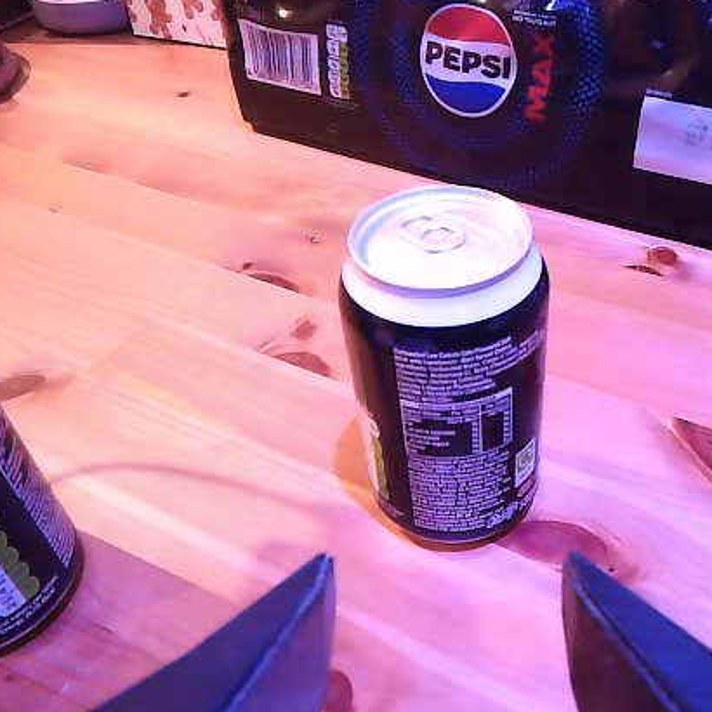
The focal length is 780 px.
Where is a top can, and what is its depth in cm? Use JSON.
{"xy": [436, 240], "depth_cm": 22.6}
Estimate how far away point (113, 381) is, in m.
0.365
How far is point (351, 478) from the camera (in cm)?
31.5
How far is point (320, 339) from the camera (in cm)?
37.9
